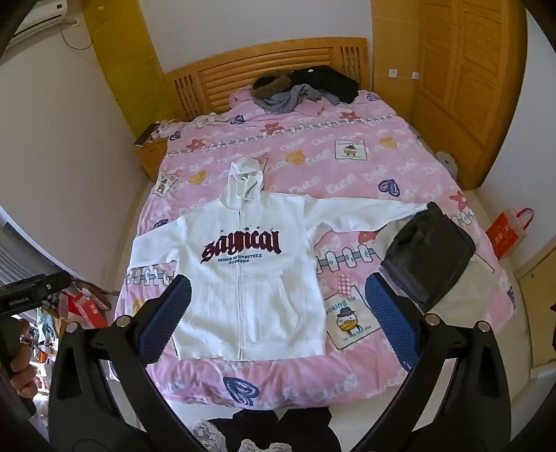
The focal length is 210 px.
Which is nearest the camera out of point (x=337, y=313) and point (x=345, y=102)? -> point (x=337, y=313)
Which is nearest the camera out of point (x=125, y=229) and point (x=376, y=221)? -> point (x=376, y=221)
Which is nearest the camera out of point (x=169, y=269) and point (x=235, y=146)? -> point (x=169, y=269)
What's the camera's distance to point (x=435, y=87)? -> 133 cm or so.
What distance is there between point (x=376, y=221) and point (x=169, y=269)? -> Looks like 92 cm.
